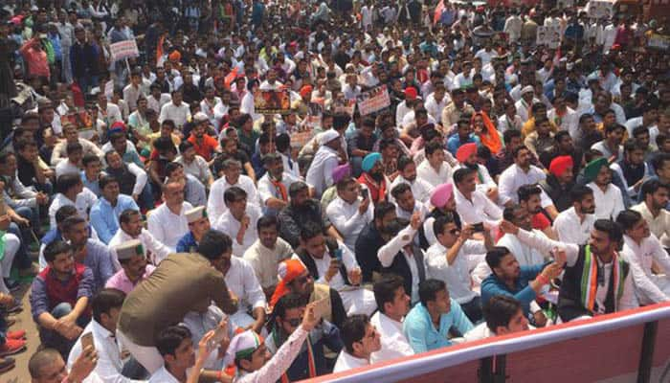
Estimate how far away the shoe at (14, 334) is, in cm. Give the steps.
Opposite edges: (5, 334), (25, 334)
Physical span across the view: about 16.4 cm
Span in pixels = 25 - 5 = 20 px
Focal length: about 680 px
Distance from the camera = focal length * physical span / span in pixels = 680 * 16.4 / 20 = 557.6 cm
